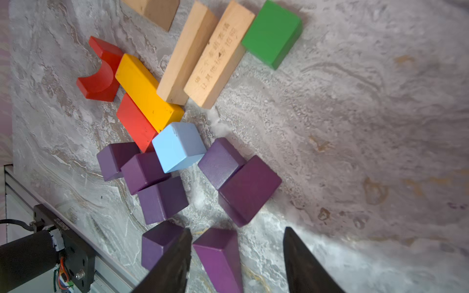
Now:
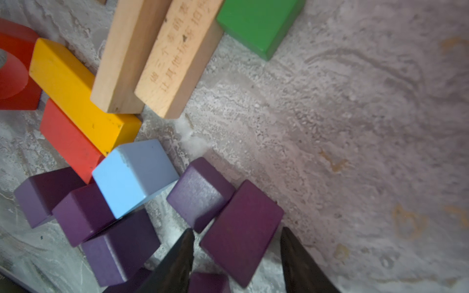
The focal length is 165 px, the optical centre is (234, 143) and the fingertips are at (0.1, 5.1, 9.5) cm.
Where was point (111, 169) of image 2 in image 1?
[165, 137]
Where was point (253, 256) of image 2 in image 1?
[255, 205]
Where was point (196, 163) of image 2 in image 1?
[220, 140]
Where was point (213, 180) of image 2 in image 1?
[231, 152]
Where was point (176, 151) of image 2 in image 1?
[206, 133]
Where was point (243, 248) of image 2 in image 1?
[248, 198]
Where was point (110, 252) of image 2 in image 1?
[157, 198]
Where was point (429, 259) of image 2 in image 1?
[392, 222]
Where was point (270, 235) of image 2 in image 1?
[269, 194]
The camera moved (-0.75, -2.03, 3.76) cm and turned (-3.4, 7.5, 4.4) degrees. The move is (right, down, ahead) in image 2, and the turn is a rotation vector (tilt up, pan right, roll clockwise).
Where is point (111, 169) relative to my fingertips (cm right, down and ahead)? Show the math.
Same point in image 1: (165, 137)
Lens distortion: small
Without the rotation = (165, 137) rotated by (3.4, -7.5, -4.4) degrees = (137, 133)
Shift in y = 133 − 169 = -36 px
Pixels from centre = 133 − 143 = -10 px
Depth = (focal length × move down − pixels from centre × move ahead) / shift = (165 × (-2.03) − (-10) × 3.76) / (-36) = (-334.95 − (-37.6)) / (-36) = -297.35 / (-36) = 8.3 cm
Right of the camera = (x − centre x) × depth / focal length = (111 − 234) × 8.3 / 165 = -6.2 cm
Down from the camera = (y − centre y) × depth / focal length = (169 − 143) × 8.3 / 165 = 1.3 cm
From the fingertips = (right, down, depth) − fingertips = (-6.2, 1.3, 8.3) − (0.1, 5.1, 9.5) = (-6.3, -3.8, -1.2) cm
Is that point where the fingertips would close? no
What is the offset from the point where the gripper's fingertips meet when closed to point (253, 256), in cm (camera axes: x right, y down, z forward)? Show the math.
Same point in image 1: (255, 205)
Lens distortion: small
Without the rotation = (255, 205) rotated by (3.4, -7.5, -4.4) degrees = (237, 193)
Shift in y = 193 − 256 = -63 px
Pixels from centre = 193 − 143 = 50 px
Depth = (focal length × move down − pixels from centre × move ahead) / shift = (165 × (-2.03) − 50 × 3.76) / (-63) = (-334.95 − 188) / (-63) = -522.95 / (-63) = 8.3 cm
Right of the camera ≈ 1.0 cm
Down from the camera ≈ 5.3 cm
From the fingertips = (right, down, depth) − fingertips = (1.0, 5.3, 8.3) − (0.1, 5.1, 9.5) = (0.9, 0.2, -1.2) cm
Is that point where the fingertips would close? yes
